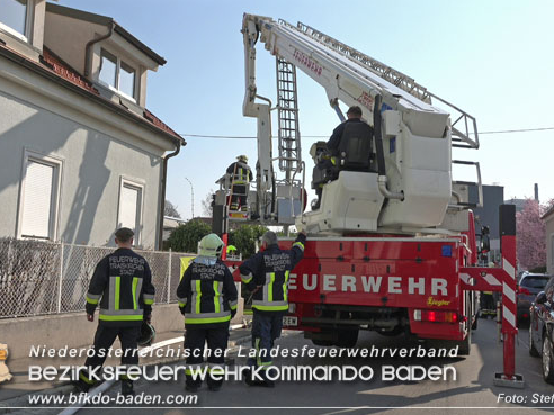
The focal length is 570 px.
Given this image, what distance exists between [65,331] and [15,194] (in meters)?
2.84

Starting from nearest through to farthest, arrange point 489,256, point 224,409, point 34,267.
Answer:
point 224,409 < point 34,267 < point 489,256

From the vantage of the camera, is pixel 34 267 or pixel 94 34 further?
pixel 94 34

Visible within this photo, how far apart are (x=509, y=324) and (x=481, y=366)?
1644mm

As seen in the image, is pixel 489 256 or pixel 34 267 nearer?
pixel 34 267

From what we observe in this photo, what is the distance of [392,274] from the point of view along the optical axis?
712 centimetres

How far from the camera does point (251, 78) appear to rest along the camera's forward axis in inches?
528

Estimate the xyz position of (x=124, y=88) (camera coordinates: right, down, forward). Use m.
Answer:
(-3.71, -2.90, 13.80)

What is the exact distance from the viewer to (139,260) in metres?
6.05

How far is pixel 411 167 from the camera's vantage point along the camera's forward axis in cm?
730

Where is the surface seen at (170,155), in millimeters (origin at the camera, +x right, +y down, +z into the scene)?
(-2861, -1394, 15247)

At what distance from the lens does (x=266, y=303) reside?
22.3 feet

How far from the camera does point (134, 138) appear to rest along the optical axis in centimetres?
1356

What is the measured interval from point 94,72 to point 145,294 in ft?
26.1

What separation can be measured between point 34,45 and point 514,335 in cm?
945

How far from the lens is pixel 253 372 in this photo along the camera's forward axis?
6.58 meters

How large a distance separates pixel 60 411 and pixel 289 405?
2220 millimetres

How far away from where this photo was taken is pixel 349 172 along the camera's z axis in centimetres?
764

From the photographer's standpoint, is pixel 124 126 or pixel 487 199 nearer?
pixel 487 199

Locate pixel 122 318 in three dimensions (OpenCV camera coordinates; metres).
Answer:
(-1.60, 1.15, 5.87)

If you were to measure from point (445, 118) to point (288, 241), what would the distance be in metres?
2.69

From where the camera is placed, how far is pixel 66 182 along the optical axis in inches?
440

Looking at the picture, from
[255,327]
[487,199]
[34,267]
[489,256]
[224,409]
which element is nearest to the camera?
[224,409]
